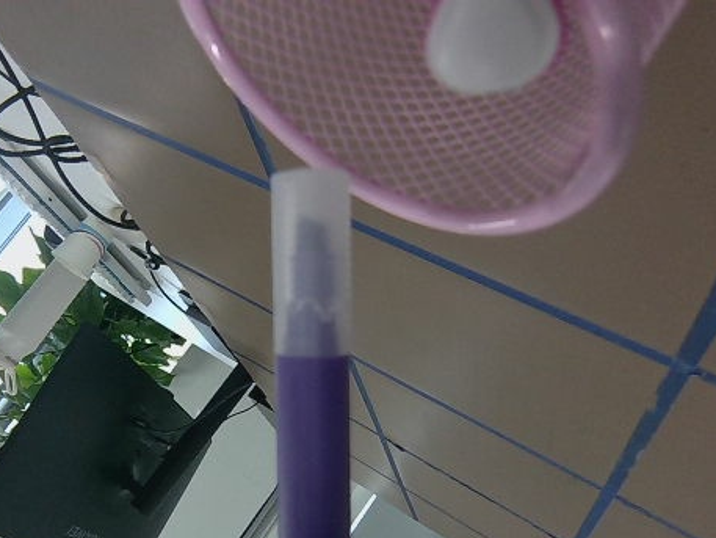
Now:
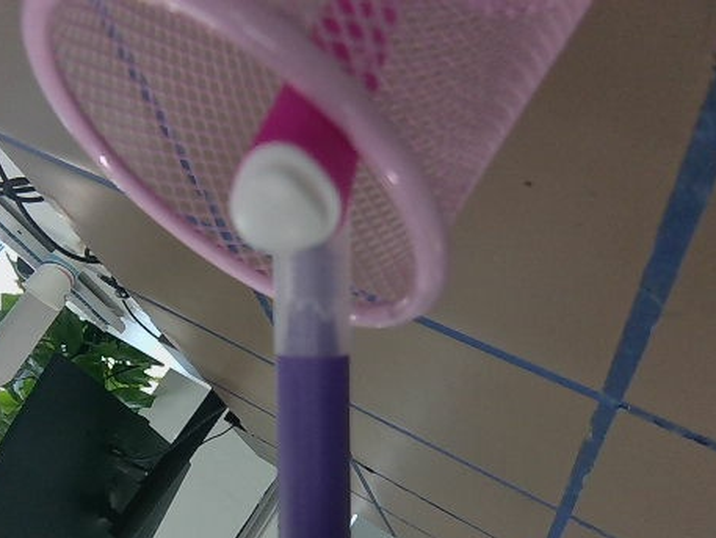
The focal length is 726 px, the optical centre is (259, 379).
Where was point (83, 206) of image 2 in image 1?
[127, 164]
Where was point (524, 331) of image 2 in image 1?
[597, 290]
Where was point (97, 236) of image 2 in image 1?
[139, 196]
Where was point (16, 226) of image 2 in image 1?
[47, 193]
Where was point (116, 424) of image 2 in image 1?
[141, 397]
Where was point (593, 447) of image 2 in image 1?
[654, 419]
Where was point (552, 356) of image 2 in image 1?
[624, 318]
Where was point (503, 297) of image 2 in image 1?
[580, 252]
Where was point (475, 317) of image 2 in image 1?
[544, 276]
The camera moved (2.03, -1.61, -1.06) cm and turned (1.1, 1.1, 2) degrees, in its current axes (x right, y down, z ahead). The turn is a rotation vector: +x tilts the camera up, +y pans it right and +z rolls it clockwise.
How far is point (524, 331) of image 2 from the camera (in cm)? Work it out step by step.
Same point in image 1: (597, 290)
Lens distortion: small
With the camera's turn undone = (597, 290) rotated by (-1.1, -1.1, -2) degrees = (576, 293)
Disparity in x = 576 - 524 = 52 px
Pixels from centre = 576 - 259 = 317 px
Depth = (focal length * move right - pixels from centre * move ahead) / disparity = (726 * 2.03 - 317 * (-1.06)) / 52 = (1473.78 - (-336.02)) / 52 = 1809.8 / 52 = 34.8 cm
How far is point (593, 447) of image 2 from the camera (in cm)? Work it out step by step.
Same point in image 1: (654, 419)
Lens distortion: small
With the camera's turn undone = (654, 419) rotated by (-1.1, -1.1, -2) degrees = (638, 419)
Disparity in x = 638 - 593 = 45 px
Pixels from centre = 638 - 259 = 379 px
Depth = (focal length * move right - pixels from centre * move ahead) / disparity = (726 * 2.03 - 379 * (-1.06)) / 45 = (1473.78 - (-401.74)) / 45 = 1875.52 / 45 = 41.7 cm
